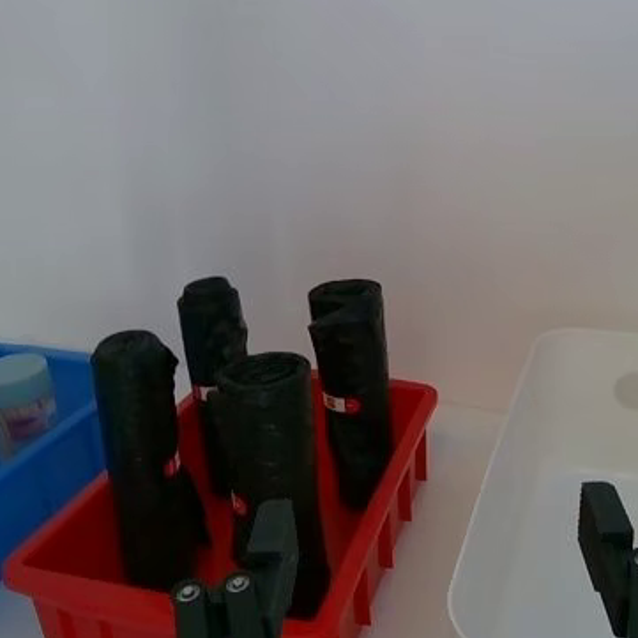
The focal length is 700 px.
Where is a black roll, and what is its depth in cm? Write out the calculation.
Position in the image: (347, 308)
Edges: (324, 396), (387, 391)
Span in the image = √((387 − 324)² + (396 − 391)²) = 63 px
Physical span ≈ 4.1 cm
Depth = focal length × physical span ÷ span in the image = 700 × 4.1 ÷ 63 = 45.6 cm
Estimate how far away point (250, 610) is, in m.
0.130
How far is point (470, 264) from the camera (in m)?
0.576
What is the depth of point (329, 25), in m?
0.536
